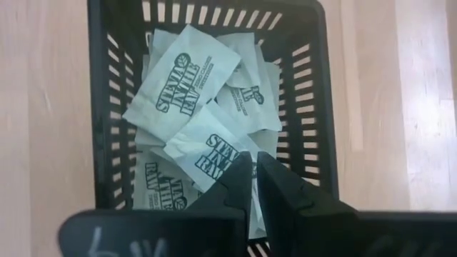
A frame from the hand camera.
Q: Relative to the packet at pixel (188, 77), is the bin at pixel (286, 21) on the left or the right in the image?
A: right
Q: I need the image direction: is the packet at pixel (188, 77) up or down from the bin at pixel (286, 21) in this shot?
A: down
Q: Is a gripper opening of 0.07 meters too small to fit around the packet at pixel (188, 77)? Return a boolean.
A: False
